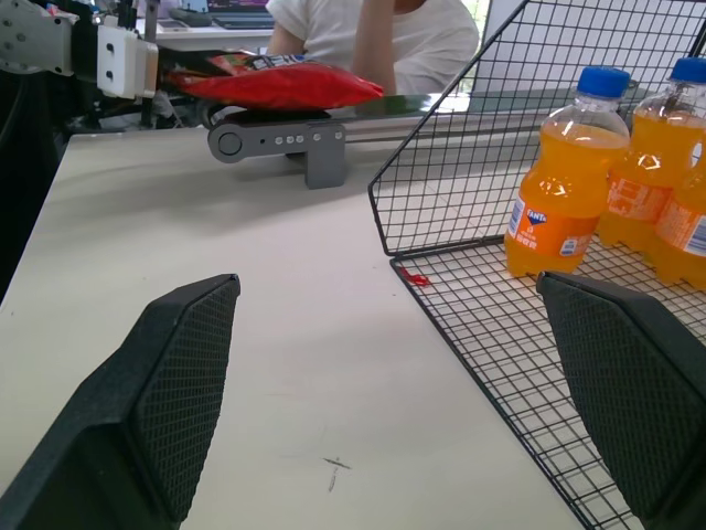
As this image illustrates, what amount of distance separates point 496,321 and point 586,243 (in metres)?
0.095

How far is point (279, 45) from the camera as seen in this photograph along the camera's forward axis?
0.927 m

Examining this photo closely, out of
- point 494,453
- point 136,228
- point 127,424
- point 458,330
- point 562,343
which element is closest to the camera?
point 127,424

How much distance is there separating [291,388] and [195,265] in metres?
0.157

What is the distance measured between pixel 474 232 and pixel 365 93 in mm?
197

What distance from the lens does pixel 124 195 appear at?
46.3 centimetres

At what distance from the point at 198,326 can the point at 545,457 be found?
216 millimetres

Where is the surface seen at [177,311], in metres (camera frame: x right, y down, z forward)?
(-0.029, 0.008, 0.073)

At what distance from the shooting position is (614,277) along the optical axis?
1.203 ft

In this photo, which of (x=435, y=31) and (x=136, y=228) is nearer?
(x=136, y=228)

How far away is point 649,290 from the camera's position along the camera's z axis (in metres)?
0.351

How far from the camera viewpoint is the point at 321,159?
47.6 centimetres

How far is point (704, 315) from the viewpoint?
0.326 meters

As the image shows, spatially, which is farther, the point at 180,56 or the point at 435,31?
the point at 435,31

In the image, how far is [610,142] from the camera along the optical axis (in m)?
0.288

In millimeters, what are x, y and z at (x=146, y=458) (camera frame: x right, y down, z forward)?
(-28, 27, 61)

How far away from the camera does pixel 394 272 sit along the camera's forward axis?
361 millimetres

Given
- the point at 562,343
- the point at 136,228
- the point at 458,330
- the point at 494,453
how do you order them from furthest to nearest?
the point at 136,228 > the point at 458,330 > the point at 494,453 > the point at 562,343

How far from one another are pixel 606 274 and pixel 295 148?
1.042 feet

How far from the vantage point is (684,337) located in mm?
67

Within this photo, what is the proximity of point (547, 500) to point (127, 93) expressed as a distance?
417 millimetres

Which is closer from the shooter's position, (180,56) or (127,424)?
(127,424)

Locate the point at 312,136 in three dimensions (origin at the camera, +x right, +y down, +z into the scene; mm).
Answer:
(-35, -134, 457)
